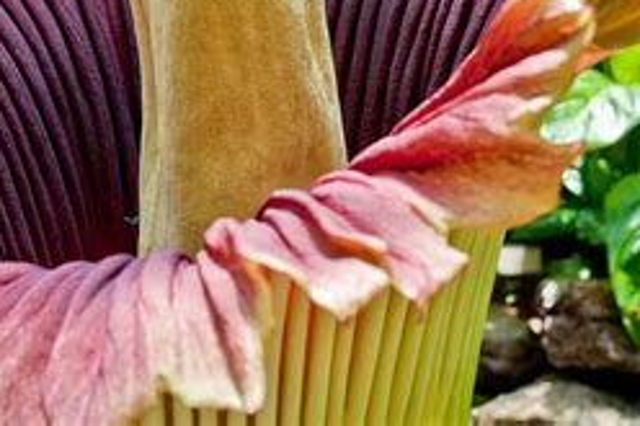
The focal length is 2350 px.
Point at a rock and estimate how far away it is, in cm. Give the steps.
Position in the image: (507, 352)
Edge pixels: (504, 388), (509, 311)
Size in the image = √((509 - 504)² + (388 - 311)²) = 77 px
Actual size ≈ 13.7 cm
Depth = focal length · actual size / size in the image = 2350 · 13.7 / 77 = 418.1 cm
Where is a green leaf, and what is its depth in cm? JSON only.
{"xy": [600, 112], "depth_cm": 400.7}
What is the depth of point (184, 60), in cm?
212.6
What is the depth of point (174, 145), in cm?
214.5
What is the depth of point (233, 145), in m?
2.134
